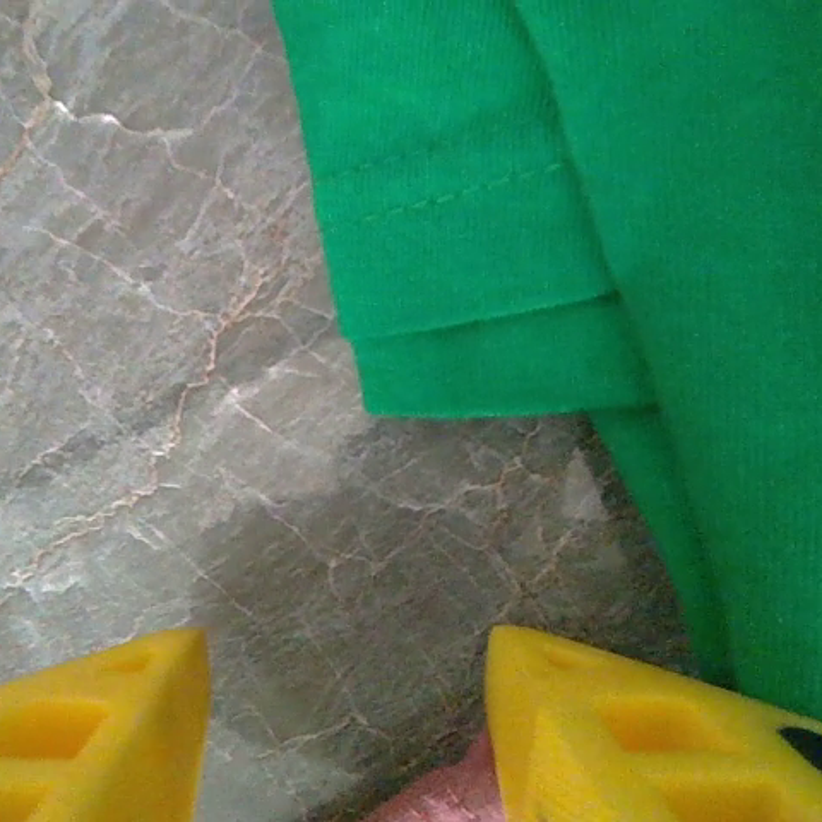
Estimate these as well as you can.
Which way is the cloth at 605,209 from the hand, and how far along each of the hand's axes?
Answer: 2.3 centimetres to the right, 6.2 centimetres up, 0.6 centimetres back
